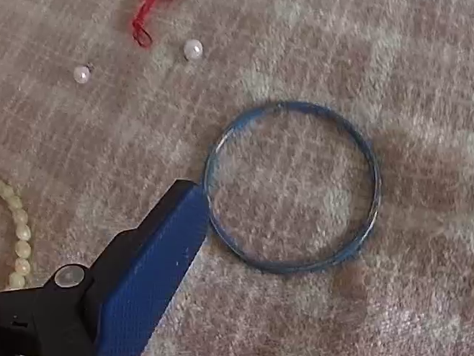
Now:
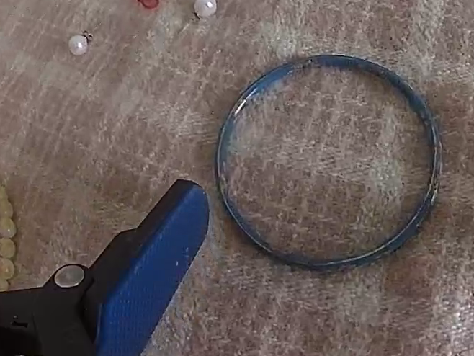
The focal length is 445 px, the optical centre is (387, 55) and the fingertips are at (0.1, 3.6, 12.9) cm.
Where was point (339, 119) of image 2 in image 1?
[301, 155]
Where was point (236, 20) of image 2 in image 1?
[219, 64]
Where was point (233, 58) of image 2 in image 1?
[217, 98]
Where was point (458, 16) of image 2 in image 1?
[404, 72]
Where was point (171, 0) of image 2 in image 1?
[162, 40]
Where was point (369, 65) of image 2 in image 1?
[327, 112]
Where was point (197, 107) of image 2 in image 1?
[187, 139]
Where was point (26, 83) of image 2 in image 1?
[33, 105]
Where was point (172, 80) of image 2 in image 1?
[165, 114]
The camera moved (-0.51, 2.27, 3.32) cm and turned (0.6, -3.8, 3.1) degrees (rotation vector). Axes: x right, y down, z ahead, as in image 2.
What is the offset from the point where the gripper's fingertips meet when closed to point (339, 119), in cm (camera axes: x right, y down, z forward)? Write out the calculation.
Match in image 1: (301, 155)
Lens distortion: small
With the camera's turn undone = (301, 155) rotated by (-0.6, 3.8, -3.1) degrees = (337, 163)
Parallax in y = 163 - 119 = 44 px
Pixels from centre = 163 - 55 = 108 px
Depth = (focal length * move down - pixels from centre * move ahead) / parallax = (445 * 2.27 - 108 * 3.32) / 44 = (1010.15 - 358.56) / 44 = 651.59 / 44 = 14.8 cm
Right of the camera = (x - centre x) * depth / focal length = (339 - 387) * 14.8 / 445 = -1.6 cm
Down from the camera = (y - centre y) * depth / focal length = (119 - 55) * 14.8 / 445 = 2.1 cm
Offset = (right, down, depth) - fingertips = (-1.6, 2.1, 14.8) - (0.1, 3.6, 12.9) = (-1.7, -1.5, 1.9) cm
Between the fingers? no
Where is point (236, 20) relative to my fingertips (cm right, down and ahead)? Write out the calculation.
Match in image 1: (219, 64)
Lens distortion: small
With the camera's turn undone = (219, 64) rotated by (-0.6, 3.8, -3.1) degrees = (253, 76)
Parallax in y = 76 - 20 = 56 px
Pixels from centre = 76 - 55 = 21 px
Depth = (focal length * move down - pixels from centre * move ahead) / parallax = (445 * 2.27 - 21 * 3.32) / 56 = (1010.15 - 69.72) / 56 = 940.43 / 56 = 16.8 cm
Right of the camera: about -5.9 cm
Down from the camera: about -1.4 cm
Offset = (right, down, depth) - fingertips = (-5.9, -1.4, 16.8) - (0.1, 3.6, 12.9) = (-6.0, -5.0, 3.9) cm
Between the fingers? no
